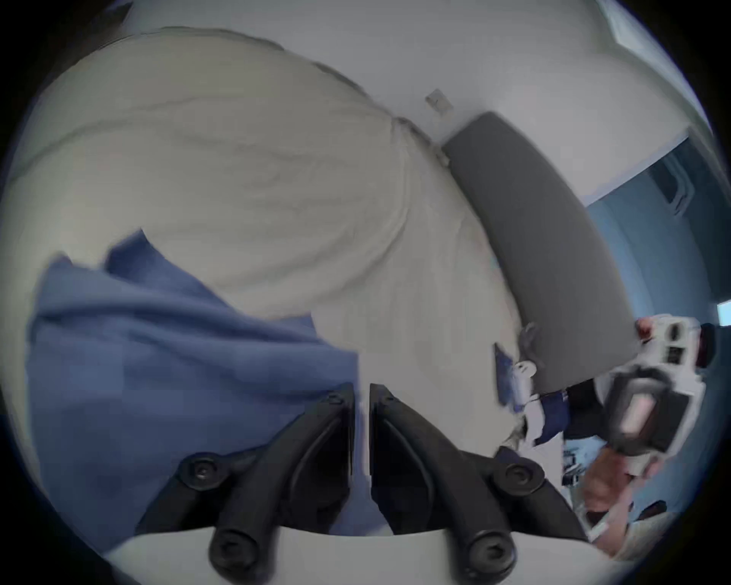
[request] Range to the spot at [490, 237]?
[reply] ~87.5 cm
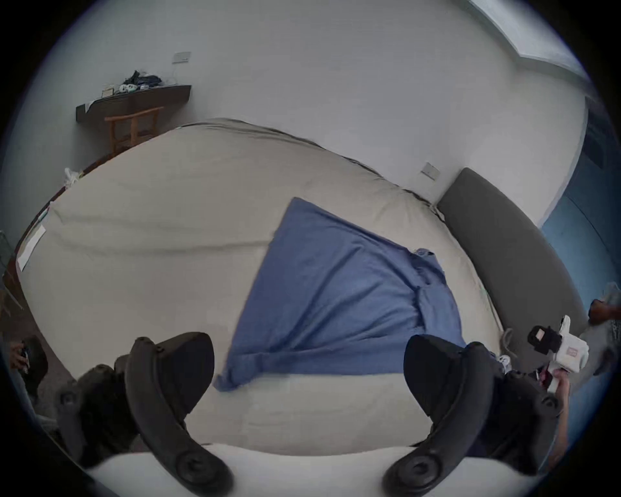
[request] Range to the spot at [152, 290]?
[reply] ~22.3 cm
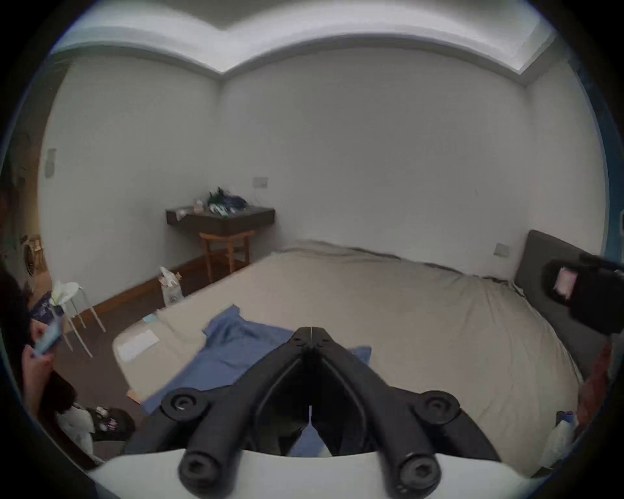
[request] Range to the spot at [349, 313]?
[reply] ~68.2 cm
